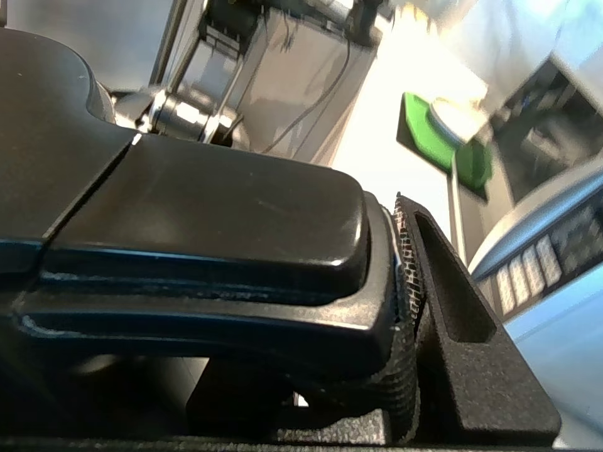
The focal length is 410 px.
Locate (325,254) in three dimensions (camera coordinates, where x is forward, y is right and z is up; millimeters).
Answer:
(61, 4, -4)

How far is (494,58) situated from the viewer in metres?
1.156

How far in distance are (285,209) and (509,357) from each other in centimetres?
4.9

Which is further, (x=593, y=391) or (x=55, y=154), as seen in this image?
(x=593, y=391)

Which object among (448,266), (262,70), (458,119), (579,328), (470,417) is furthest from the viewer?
(262,70)

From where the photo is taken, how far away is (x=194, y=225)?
0.202 feet

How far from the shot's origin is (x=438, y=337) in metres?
0.074

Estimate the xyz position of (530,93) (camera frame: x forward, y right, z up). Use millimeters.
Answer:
(618, 362, 209)

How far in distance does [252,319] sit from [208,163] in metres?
0.031

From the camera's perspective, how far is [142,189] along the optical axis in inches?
2.59

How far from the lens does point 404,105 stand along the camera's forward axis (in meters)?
0.893

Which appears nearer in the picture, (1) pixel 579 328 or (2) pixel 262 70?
(1) pixel 579 328

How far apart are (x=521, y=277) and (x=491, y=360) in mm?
421

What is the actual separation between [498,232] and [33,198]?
20.01 inches

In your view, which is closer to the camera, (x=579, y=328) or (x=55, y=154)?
(x=55, y=154)

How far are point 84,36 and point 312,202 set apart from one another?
66.80 inches

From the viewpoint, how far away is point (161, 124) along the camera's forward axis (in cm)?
110.6

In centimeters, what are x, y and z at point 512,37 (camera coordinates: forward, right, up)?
(111.7, 60.1, 53.6)

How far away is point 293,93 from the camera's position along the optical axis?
1.463m

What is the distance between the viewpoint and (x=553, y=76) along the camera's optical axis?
580 millimetres

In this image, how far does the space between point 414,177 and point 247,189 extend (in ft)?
2.220

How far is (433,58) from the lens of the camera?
117.9cm

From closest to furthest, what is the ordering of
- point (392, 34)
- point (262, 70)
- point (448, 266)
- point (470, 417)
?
1. point (470, 417)
2. point (448, 266)
3. point (392, 34)
4. point (262, 70)
